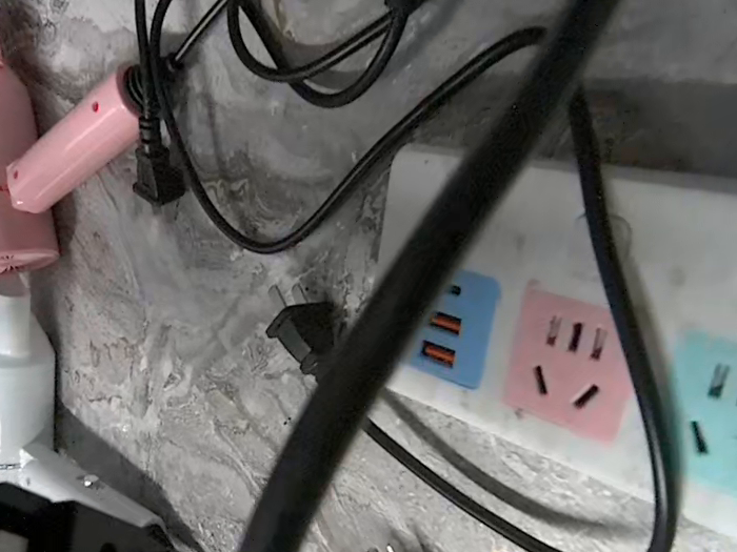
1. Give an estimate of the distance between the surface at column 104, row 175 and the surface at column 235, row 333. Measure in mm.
141mm.
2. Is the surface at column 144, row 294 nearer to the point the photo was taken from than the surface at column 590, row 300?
No.
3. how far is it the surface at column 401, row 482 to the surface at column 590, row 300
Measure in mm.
116mm.
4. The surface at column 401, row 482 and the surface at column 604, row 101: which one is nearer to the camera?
The surface at column 604, row 101.
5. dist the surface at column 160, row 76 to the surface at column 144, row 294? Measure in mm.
114mm.
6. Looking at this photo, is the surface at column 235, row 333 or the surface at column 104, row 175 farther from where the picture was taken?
The surface at column 104, row 175.
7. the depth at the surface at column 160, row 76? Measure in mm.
350mm.
